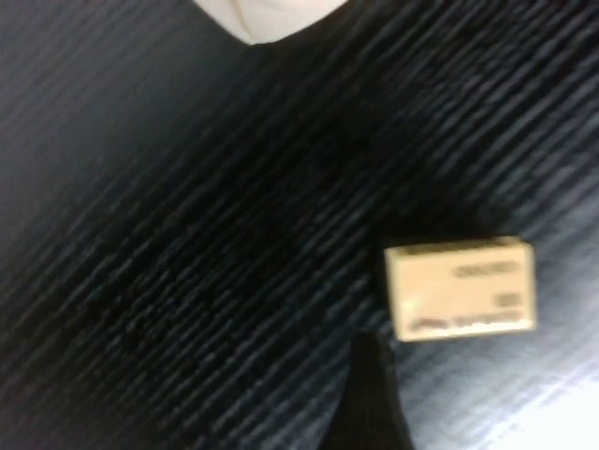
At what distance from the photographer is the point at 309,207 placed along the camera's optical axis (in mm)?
169

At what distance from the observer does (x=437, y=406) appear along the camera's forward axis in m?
0.175

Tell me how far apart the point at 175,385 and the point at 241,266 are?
4.5 centimetres

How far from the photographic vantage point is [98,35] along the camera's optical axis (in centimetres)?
16.0

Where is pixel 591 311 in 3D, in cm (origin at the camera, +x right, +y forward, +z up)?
(8.8, 17.0, -2.4)

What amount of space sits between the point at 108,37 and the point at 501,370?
151mm

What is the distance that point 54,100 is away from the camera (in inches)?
6.42

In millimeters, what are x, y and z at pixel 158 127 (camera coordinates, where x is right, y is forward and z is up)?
(-41, 167, 31)

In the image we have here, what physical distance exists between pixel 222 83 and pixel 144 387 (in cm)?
9.8

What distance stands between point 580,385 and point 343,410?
0.400 ft

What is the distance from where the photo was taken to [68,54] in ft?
0.528

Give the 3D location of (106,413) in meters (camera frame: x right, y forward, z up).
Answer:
(-0.062, 0.185, -0.059)

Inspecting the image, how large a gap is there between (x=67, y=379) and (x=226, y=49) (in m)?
0.115

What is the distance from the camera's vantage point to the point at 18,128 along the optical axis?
16.4cm

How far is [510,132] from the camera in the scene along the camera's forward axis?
0.531ft

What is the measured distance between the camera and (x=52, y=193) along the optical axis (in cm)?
16.8

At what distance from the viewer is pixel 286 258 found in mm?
172

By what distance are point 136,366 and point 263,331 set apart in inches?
1.68
